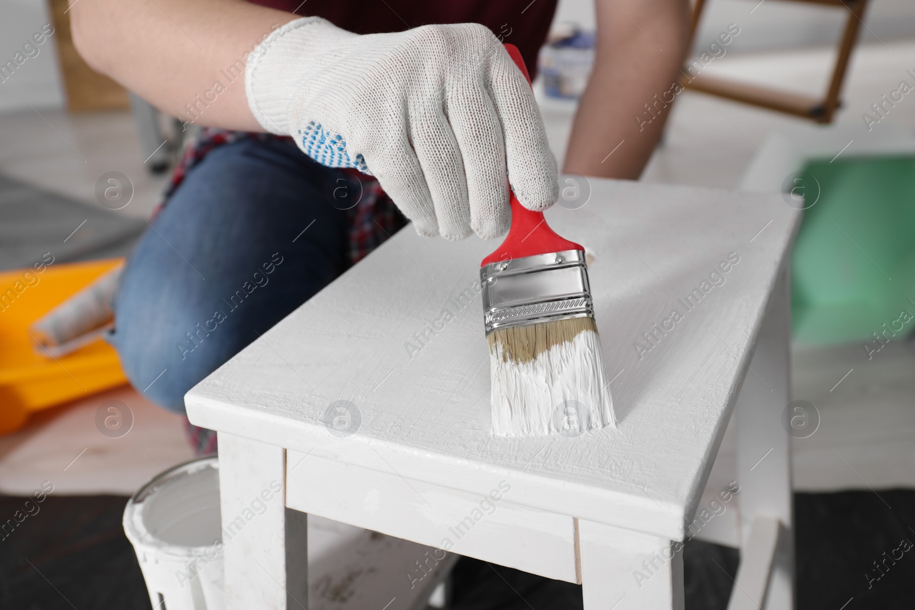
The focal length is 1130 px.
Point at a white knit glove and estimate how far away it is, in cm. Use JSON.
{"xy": [410, 116], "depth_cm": 53.6}
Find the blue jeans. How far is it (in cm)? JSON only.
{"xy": [226, 264], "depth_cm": 77.7}
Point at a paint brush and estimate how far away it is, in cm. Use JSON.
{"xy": [542, 329], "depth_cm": 51.4}
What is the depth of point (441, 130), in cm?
53.8
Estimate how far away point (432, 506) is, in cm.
50.0
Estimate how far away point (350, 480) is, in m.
0.512
